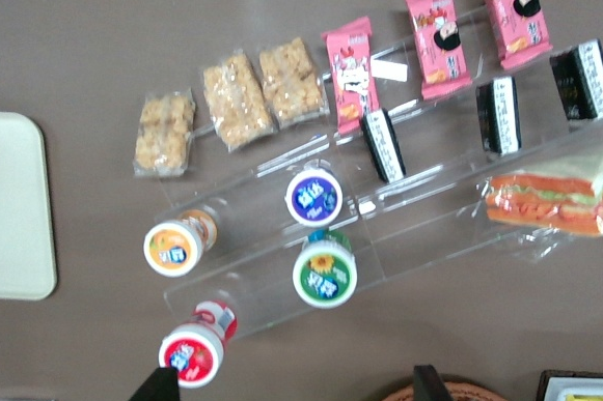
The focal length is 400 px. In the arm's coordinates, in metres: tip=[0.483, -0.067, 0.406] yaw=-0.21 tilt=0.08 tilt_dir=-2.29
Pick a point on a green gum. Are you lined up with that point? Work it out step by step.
Green gum: pixel (326, 274)
Where the gripper would land: (323, 252)
Error right in the picture: about 0.002 m
Error up in the picture: about -0.019 m
Picture right, in the arm's axes = (cos(yaw), sin(yaw)) = (cos(-0.21), sin(-0.21)) = (0.978, -0.208)
Picture up, in the arm's axes = (-sin(yaw), cos(yaw)) = (0.208, 0.978)
Move = error right * picture right + error up * picture up = 0.002 * (0.978, -0.208) + (-0.019) * (0.208, 0.978) = (-0.002, -0.019) m
Target = tip + move = (0.483, -0.067) + (-0.002, -0.019) = (0.481, -0.086) m
Distance to move = sqrt((-0.002)^2 + (-0.019)^2) = 0.019 m
Lined up (within 0.02 m)? 0.019 < 0.02, so yes
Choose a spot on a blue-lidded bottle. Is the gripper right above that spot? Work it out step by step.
Blue-lidded bottle: pixel (312, 196)
Where the gripper would land: (323, 252)
Error right in the picture: about -0.012 m
Error up in the picture: about 0.040 m
Picture right, in the arm's axes = (cos(yaw), sin(yaw)) = (cos(-0.21), sin(-0.21)) = (0.978, -0.208)
Picture up, in the arm's axes = (-sin(yaw), cos(yaw)) = (0.208, 0.978)
Move = error right * picture right + error up * picture up = -0.012 * (0.978, -0.208) + 0.040 * (0.208, 0.978) = (-0.003, 0.042) m
Target = tip + move = (0.483, -0.067) + (-0.003, 0.042) = (0.480, -0.025) m
Distance to move = sqrt((-0.003)^2 + 0.042^2) = 0.042 m
Lined up (within 0.02 m)? 0.042 >= 0.02, so no
